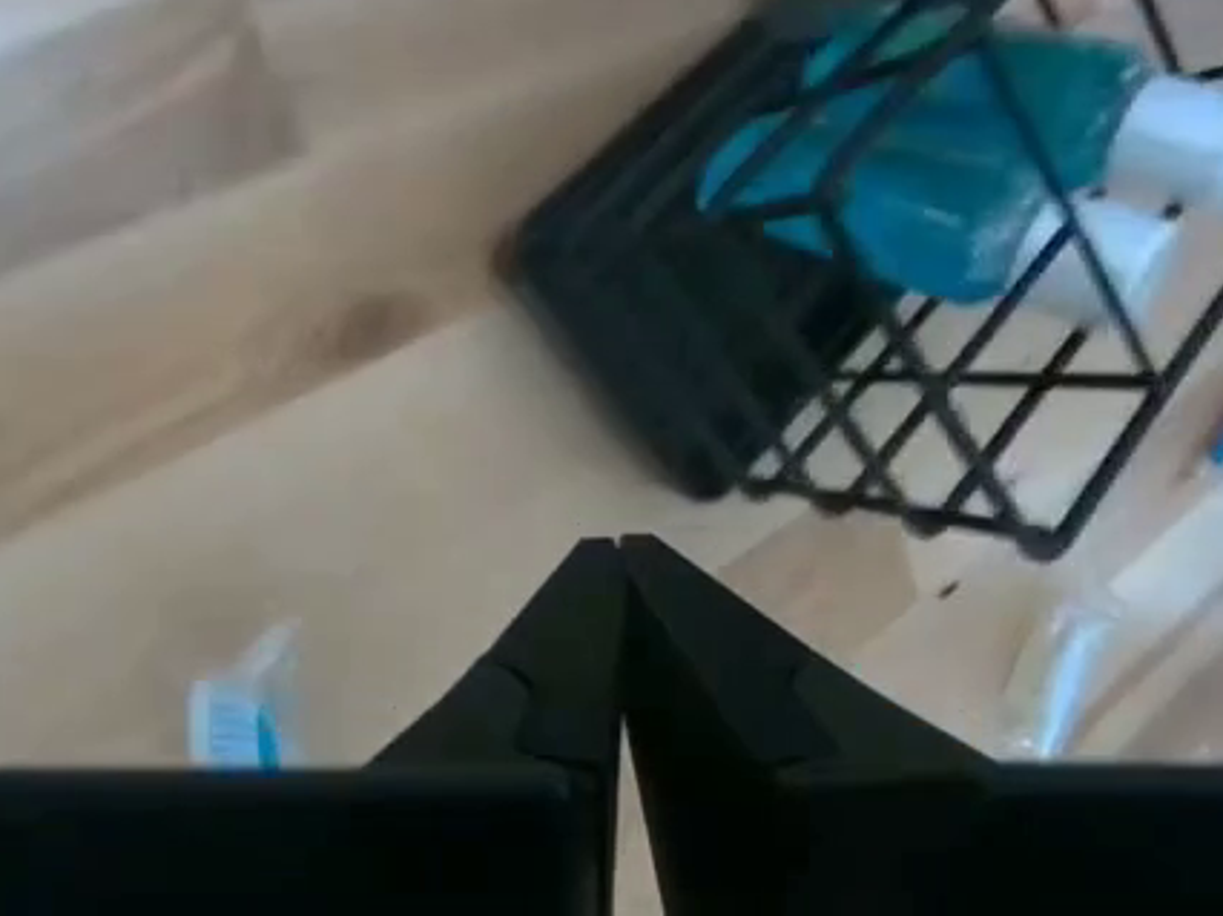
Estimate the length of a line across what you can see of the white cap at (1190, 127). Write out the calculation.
Physical size ≈ 2.2 cm
Edges: (1174, 197), (1201, 83)
Size in the image = √((1201 - 1174)² + (197 - 83)²) = 117 px
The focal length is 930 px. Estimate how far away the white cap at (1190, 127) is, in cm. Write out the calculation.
Depth = focal length · physical size / size in the image = 930 · 2.2 / 117 = 17.5 cm
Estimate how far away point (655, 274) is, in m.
0.213
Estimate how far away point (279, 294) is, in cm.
18.9
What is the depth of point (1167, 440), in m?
0.328
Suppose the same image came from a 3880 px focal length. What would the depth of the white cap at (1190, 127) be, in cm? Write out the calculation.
Depth = focal length · physical size / size in the image = 3880 · 2.2 / 117 = 73.0 cm
